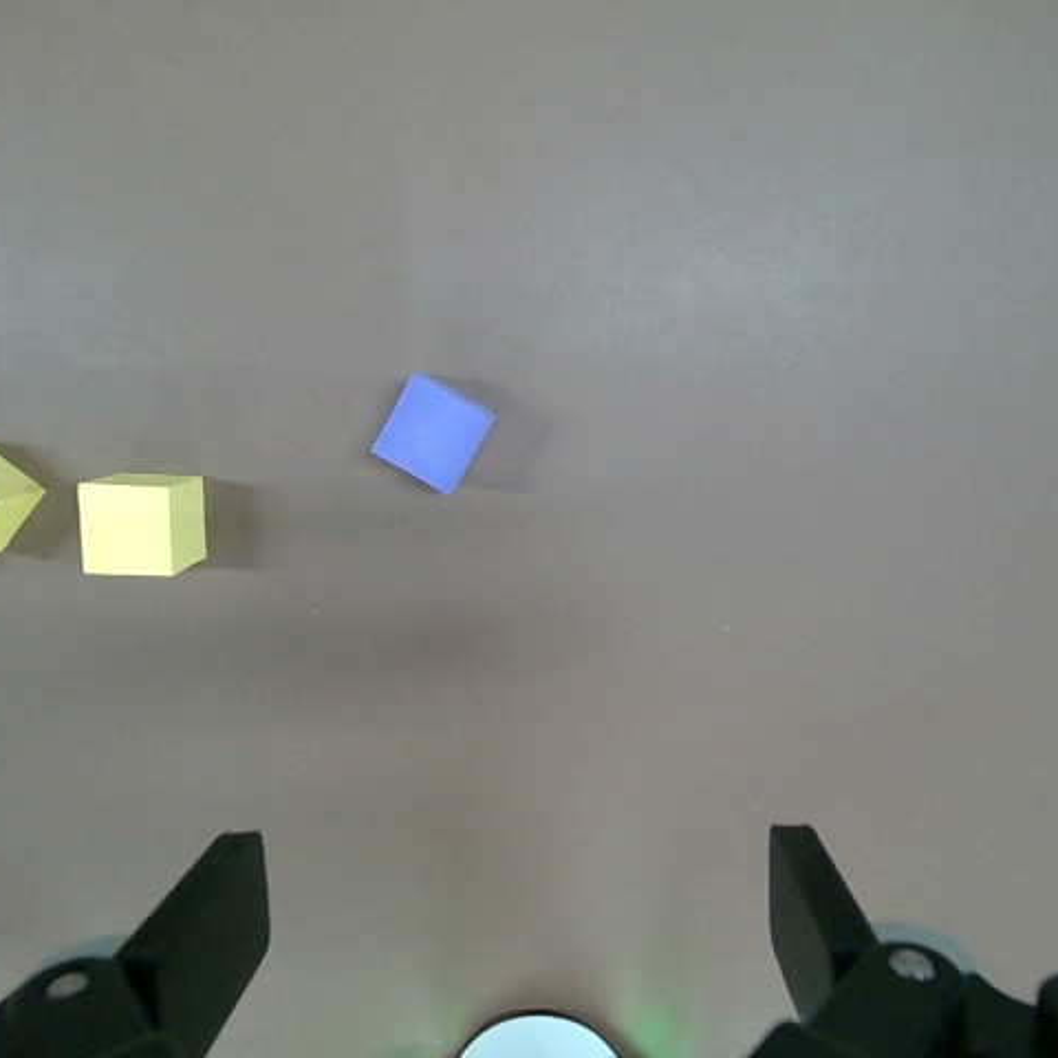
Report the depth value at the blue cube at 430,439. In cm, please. 56.0 cm
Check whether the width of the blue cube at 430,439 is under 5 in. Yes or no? yes
